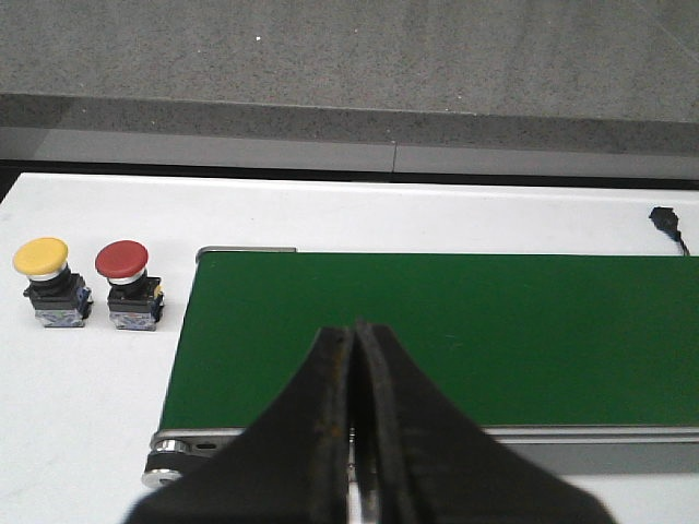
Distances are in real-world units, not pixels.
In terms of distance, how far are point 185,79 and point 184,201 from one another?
0.129 metres

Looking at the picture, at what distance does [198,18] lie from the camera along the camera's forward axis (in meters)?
0.686

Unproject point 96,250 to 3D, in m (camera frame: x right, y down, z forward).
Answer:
(-0.244, 0.012, 0.518)

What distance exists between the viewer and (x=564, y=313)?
40.3 centimetres

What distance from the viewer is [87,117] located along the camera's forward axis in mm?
555

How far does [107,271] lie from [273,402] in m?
0.364

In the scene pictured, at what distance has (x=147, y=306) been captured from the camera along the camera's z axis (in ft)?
1.425

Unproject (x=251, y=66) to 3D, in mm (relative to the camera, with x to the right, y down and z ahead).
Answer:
(-111, -192, 601)

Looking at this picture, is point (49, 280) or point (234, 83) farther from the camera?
point (234, 83)

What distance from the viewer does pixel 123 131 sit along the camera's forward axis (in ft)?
1.865

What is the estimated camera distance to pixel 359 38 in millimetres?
670

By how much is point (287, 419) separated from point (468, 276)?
36.2 centimetres

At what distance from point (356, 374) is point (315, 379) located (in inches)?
0.91

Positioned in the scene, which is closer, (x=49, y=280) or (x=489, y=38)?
(x=49, y=280)

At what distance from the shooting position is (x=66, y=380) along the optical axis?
41.8 centimetres

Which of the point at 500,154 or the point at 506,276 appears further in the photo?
the point at 500,154

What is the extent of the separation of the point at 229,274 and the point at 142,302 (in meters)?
0.080

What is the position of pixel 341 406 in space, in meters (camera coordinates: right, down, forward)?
(-0.001, 0.026, 0.083)

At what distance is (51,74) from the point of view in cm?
56.2

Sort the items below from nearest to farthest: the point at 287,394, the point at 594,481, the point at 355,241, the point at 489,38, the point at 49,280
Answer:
the point at 287,394, the point at 594,481, the point at 49,280, the point at 355,241, the point at 489,38

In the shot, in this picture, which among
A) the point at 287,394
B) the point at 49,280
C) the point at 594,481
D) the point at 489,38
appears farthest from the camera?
the point at 489,38

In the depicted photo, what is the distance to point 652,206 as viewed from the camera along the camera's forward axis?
1.999ft

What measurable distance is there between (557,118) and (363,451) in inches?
20.82
